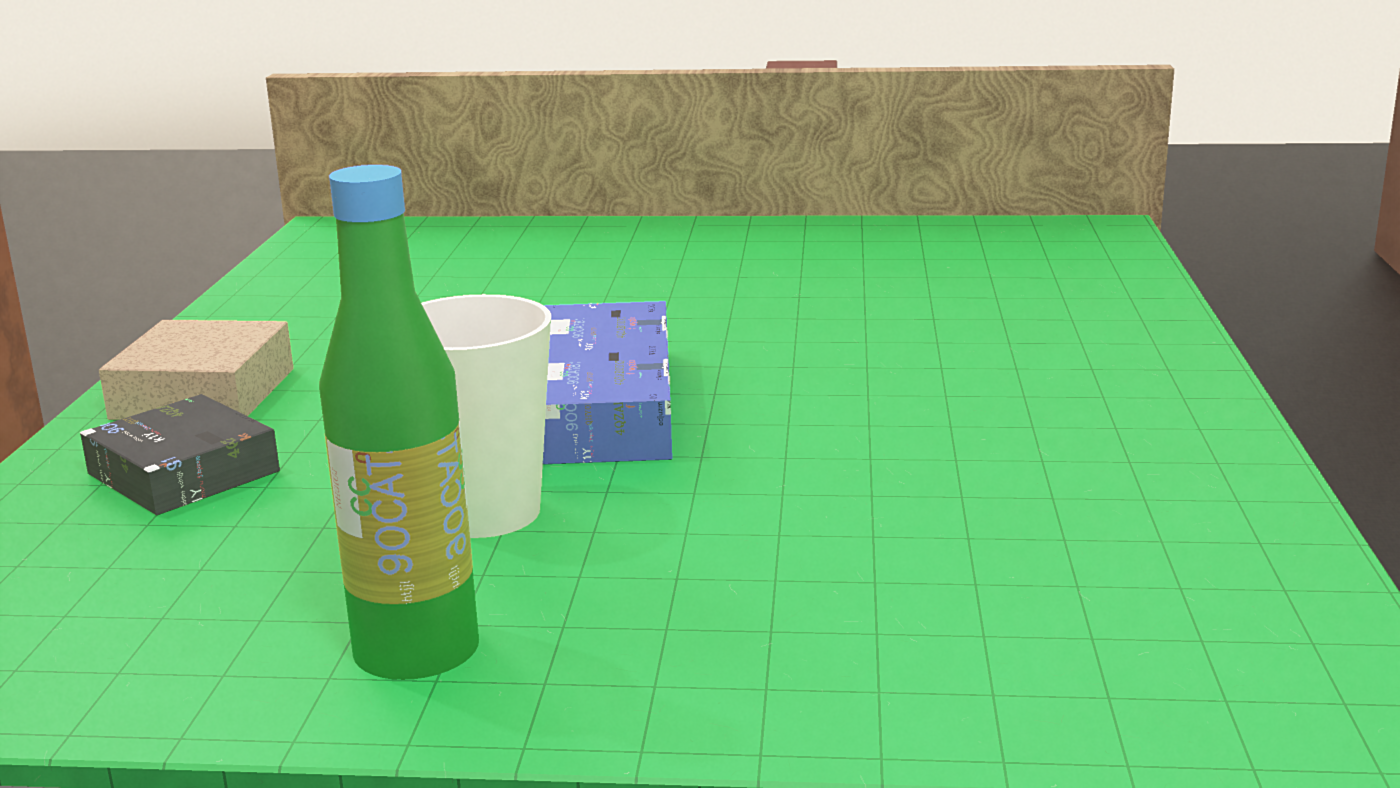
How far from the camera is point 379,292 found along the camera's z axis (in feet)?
2.192

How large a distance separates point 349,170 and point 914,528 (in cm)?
36.4

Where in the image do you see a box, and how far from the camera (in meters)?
(608, 384), 0.952 meters

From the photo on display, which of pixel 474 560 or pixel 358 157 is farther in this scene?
pixel 358 157

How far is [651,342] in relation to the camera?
1.019 m

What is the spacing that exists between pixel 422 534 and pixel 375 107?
82.4 cm

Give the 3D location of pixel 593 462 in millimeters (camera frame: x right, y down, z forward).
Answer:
(-64, 41, 942)

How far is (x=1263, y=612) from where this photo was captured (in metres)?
0.759

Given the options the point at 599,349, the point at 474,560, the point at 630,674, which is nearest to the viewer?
the point at 630,674

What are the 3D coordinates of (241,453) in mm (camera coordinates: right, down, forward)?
(-269, 35, 919)

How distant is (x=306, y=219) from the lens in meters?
1.471

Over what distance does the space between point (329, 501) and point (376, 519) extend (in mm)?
221

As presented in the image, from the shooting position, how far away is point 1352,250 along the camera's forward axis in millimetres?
4131

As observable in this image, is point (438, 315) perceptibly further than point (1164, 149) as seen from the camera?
No

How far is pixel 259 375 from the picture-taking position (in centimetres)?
104.1

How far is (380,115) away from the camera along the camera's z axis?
1.438 metres

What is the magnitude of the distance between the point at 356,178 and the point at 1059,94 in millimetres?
874

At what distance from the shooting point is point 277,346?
1.071 meters
